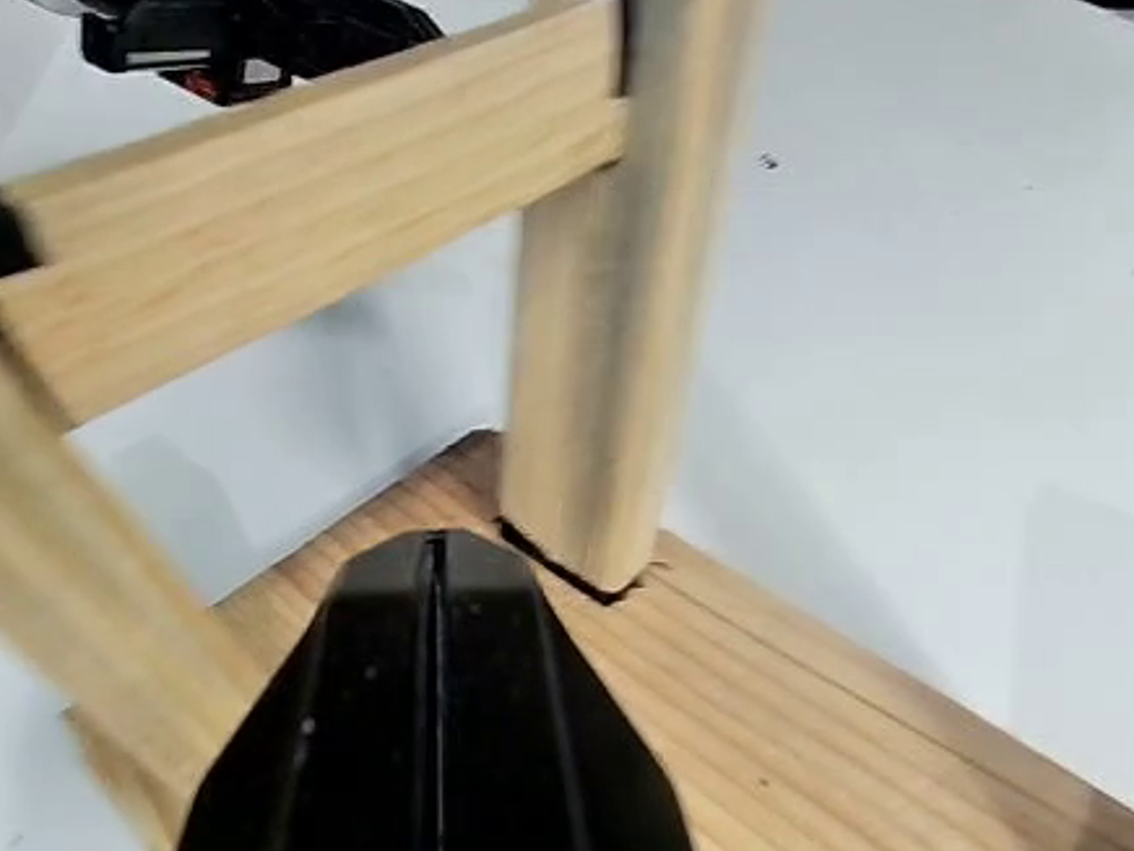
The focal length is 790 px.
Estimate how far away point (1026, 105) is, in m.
0.453
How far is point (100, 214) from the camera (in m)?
0.092
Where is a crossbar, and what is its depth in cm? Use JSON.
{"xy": [303, 191], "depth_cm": 10.6}
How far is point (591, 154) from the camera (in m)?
0.133
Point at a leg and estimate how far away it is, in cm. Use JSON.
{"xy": [635, 230], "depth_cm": 14.2}
